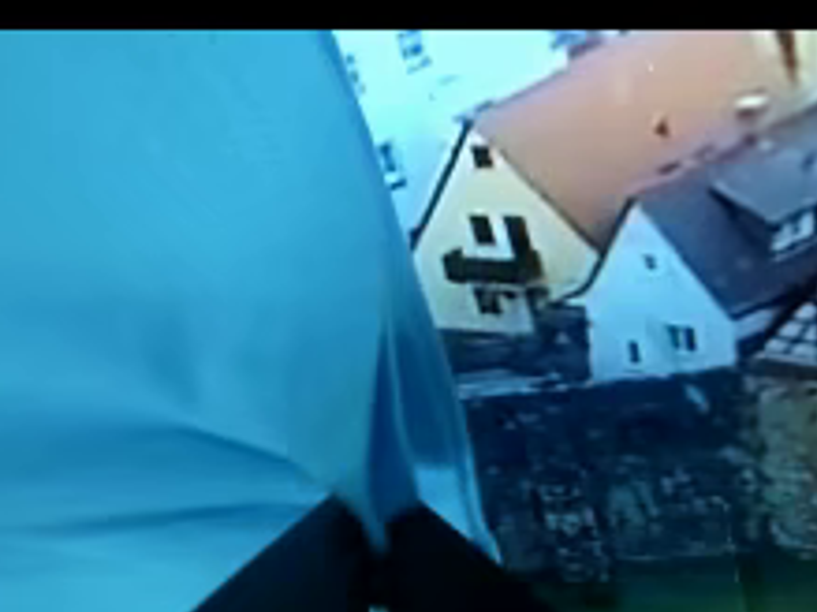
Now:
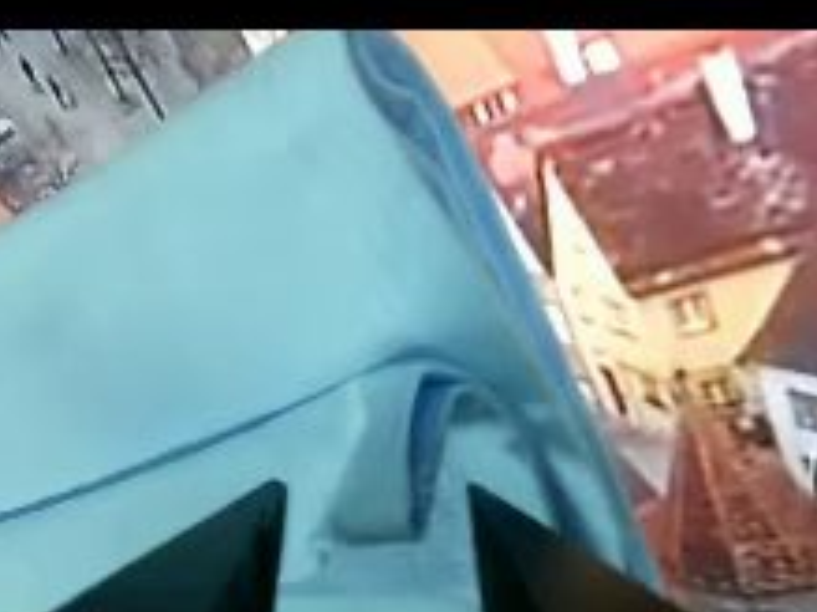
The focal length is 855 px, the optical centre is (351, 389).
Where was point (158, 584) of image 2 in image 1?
on the gripper
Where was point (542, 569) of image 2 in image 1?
on the gripper
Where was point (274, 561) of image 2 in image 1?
on the gripper
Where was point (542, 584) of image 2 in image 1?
on the gripper
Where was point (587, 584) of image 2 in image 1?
on the gripper
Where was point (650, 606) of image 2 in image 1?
on the gripper
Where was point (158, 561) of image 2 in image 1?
on the gripper
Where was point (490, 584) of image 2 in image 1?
on the gripper
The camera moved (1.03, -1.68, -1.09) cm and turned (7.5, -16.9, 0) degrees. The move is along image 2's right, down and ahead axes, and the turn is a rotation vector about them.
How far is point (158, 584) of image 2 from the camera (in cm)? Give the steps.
Match in image 1: it moves with the camera, so can't triangulate
Depth by eye ≈ 11.6 cm
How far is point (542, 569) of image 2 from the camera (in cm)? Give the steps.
Match in image 1: it moves with the camera, so can't triangulate
Depth by eye ≈ 12.5 cm
